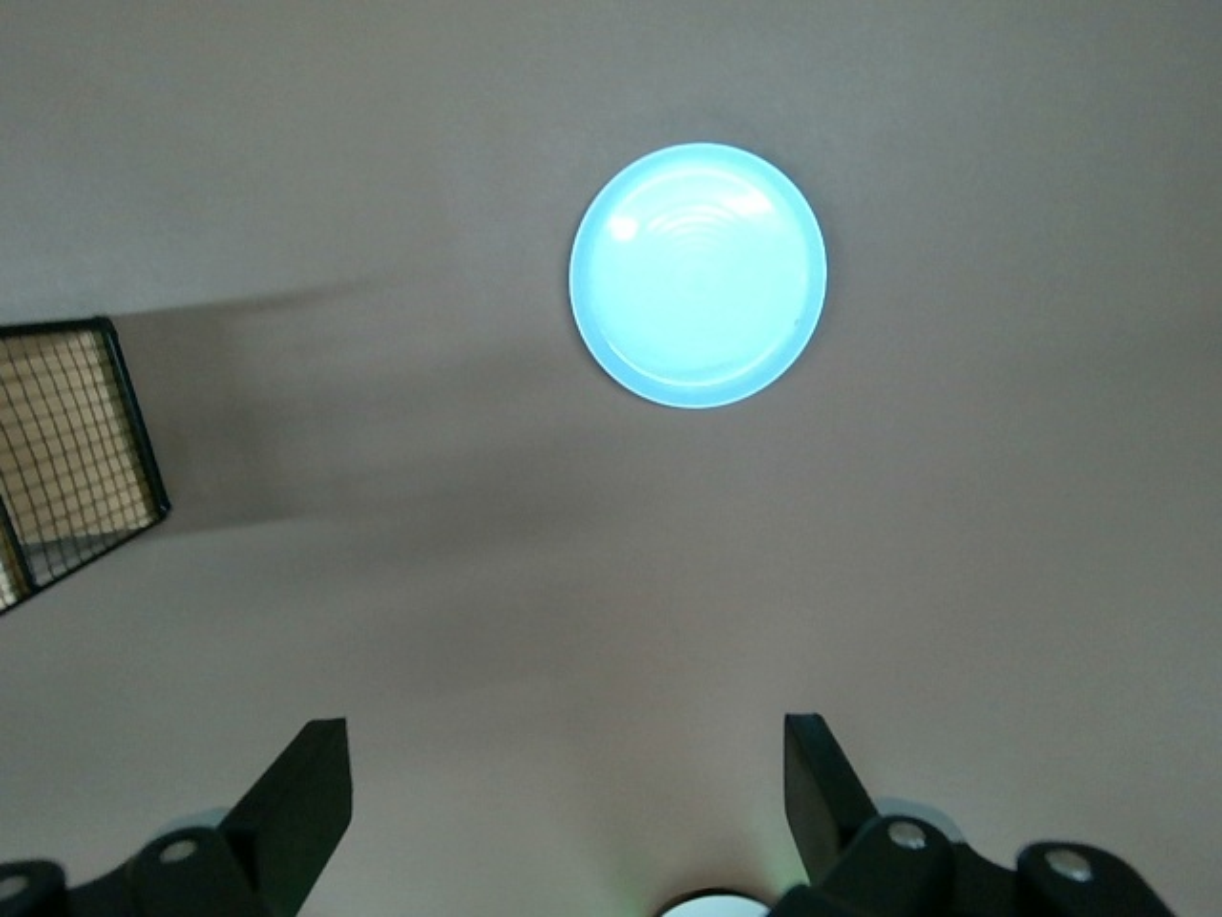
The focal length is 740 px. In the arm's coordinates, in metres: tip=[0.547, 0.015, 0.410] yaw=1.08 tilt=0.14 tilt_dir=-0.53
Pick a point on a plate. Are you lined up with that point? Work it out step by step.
Plate: pixel (697, 277)
Where the gripper would land: (598, 401)
Offset right in the picture: about 0.074 m
Offset up in the picture: about 0.092 m
Picture right, in the arm's axes = (cos(yaw), sin(yaw)) = (cos(1.08), sin(1.08)) = (0.471, 0.882)
Picture up, in the arm's axes = (-sin(yaw), cos(yaw)) = (-0.882, 0.471)
Move = offset right * picture right + offset up * picture up = 0.074 * (0.471, 0.882) + 0.092 * (-0.882, 0.471) = (-0.046, 0.109) m
Goal = tip + move = (0.547, 0.015) + (-0.046, 0.109) = (0.501, 0.124) m
Distance to move = sqrt((-0.046)^2 + 0.109^2) = 0.118 m
Lined up (within 0.02 m)? 0.118 >= 0.02, so no
